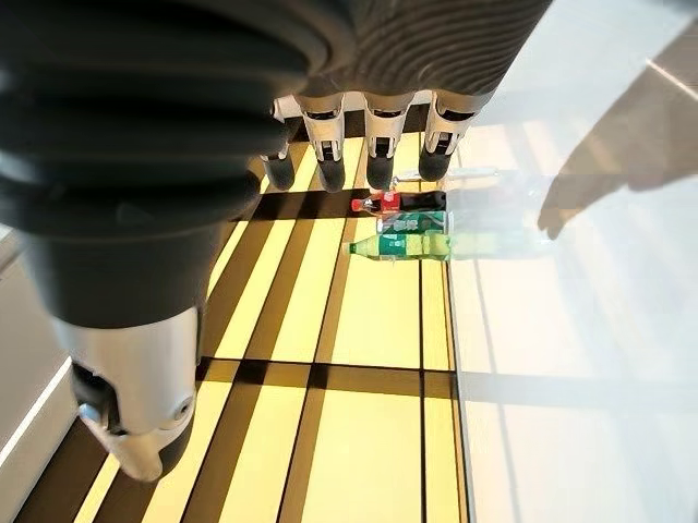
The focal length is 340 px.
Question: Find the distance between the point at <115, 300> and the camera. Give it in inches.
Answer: 2.4 in

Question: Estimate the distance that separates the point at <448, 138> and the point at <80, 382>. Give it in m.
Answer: 0.147 m

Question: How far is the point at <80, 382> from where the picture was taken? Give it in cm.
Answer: 7.0 cm

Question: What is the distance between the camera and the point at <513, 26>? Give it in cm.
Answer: 7.3 cm

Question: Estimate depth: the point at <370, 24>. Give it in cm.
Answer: 7.0 cm

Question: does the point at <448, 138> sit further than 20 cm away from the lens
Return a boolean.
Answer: false

